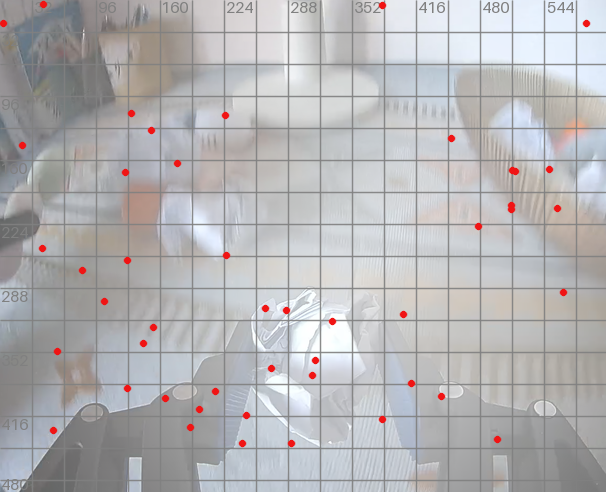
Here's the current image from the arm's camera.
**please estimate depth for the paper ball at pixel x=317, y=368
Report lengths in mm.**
92

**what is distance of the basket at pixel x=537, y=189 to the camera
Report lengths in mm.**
123

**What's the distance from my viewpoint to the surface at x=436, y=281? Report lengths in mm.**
169

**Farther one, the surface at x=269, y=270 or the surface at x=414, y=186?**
surface at x=414, y=186

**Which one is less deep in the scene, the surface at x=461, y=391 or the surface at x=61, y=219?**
surface at x=461, y=391

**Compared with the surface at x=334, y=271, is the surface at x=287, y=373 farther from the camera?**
No.

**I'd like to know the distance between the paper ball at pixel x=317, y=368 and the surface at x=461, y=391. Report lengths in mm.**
42

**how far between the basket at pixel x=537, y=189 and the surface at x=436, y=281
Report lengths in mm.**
75

